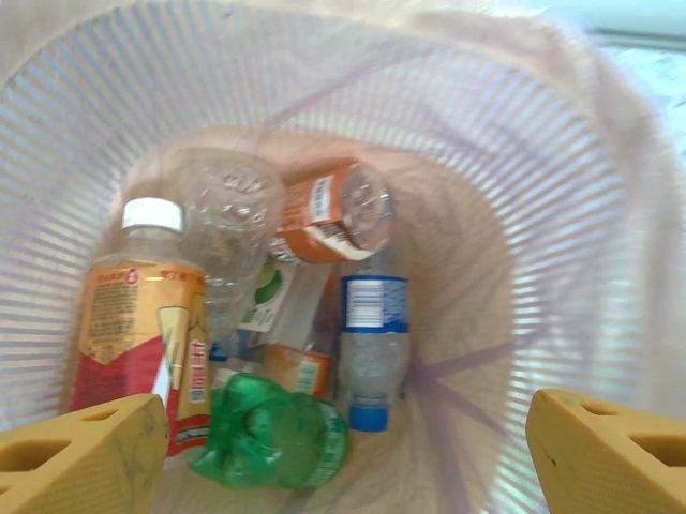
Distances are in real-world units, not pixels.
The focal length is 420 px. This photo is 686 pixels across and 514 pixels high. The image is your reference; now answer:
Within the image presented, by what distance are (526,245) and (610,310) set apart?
0.061 metres

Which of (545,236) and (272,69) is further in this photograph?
(545,236)

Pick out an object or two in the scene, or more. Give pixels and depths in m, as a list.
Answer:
- white cap [153,214]: 0.218 m

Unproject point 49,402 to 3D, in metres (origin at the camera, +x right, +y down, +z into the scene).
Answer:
(-0.127, 0.064, 0.184)

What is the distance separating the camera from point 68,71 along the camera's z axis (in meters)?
0.149

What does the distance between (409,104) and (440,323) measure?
7.16 inches

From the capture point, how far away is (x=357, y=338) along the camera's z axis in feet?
0.984

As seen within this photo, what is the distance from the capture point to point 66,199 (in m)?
0.178

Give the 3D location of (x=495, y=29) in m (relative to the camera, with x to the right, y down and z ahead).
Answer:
(0.054, -0.078, 0.144)

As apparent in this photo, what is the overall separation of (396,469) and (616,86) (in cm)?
26.0

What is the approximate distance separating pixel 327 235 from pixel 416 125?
82 millimetres

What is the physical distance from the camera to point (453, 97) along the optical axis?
0.176 metres

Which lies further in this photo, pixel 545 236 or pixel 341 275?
pixel 341 275

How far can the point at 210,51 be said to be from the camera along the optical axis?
0.165 metres

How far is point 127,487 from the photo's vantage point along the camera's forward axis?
0.258 feet

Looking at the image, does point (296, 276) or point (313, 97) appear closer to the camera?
point (313, 97)

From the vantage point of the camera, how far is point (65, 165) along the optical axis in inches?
6.68

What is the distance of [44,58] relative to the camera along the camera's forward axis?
0.142 m
